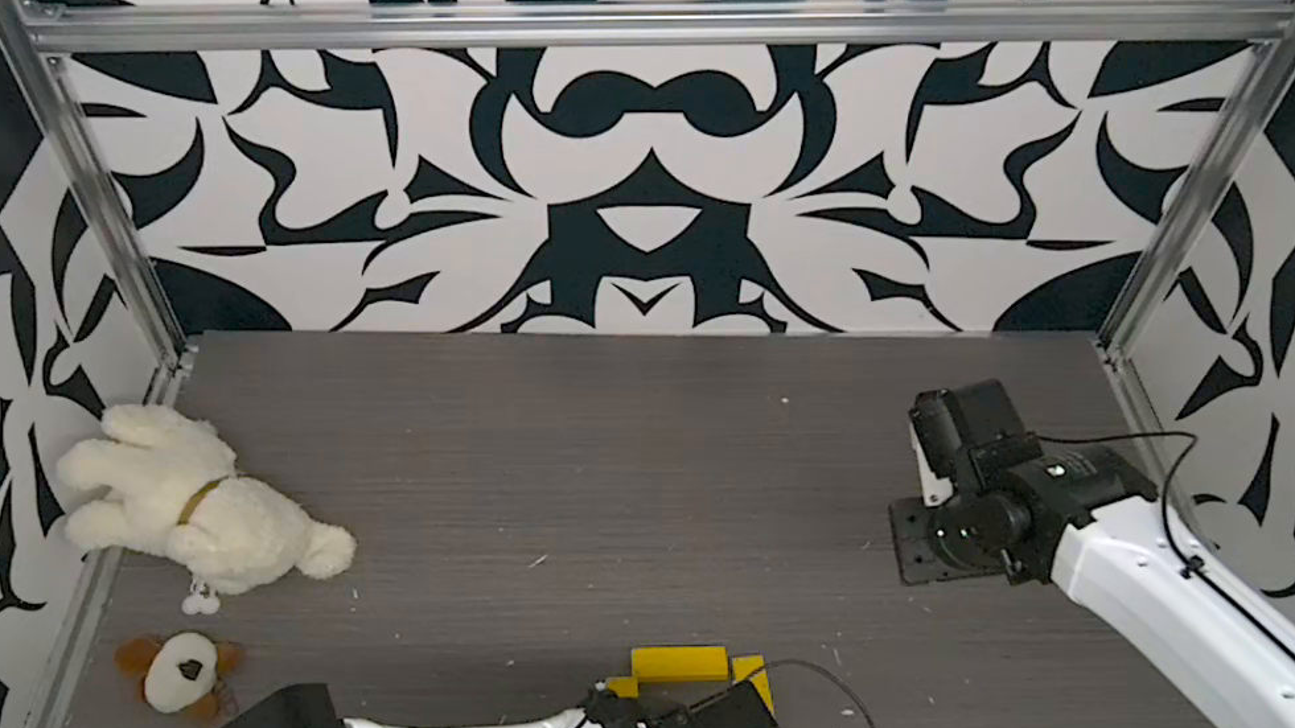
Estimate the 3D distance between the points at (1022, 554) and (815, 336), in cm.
69.1
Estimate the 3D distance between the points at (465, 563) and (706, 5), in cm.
59.3
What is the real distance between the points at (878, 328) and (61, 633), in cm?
100.1
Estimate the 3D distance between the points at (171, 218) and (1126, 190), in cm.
107.4
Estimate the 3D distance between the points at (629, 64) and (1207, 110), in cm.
60.2
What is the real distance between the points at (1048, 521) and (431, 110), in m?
0.740
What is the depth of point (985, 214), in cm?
114.9
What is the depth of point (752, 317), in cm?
125.2
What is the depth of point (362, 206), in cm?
112.8
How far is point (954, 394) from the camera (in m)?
0.668
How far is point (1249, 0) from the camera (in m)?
0.945
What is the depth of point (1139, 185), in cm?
111.3
